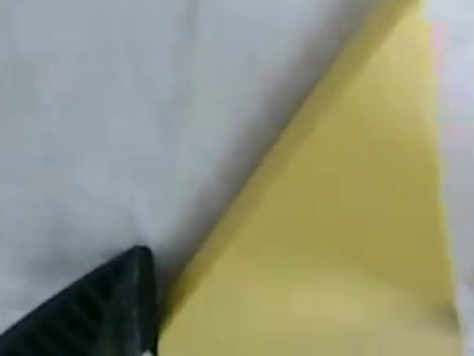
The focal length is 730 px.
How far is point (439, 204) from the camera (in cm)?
10.6
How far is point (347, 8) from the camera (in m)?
0.097
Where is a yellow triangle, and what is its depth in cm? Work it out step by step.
Position in the image: (363, 182)
Edge pixels: (187, 264), (448, 238)
Size in pixels = √((448 - 187)² + (264 - 238)²) = 262 px
Physical size ≈ 4.0 cm
Depth = focal length · physical size / size in pixels = 730 · 4.0 / 262 = 11.1 cm
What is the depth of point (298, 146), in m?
0.102
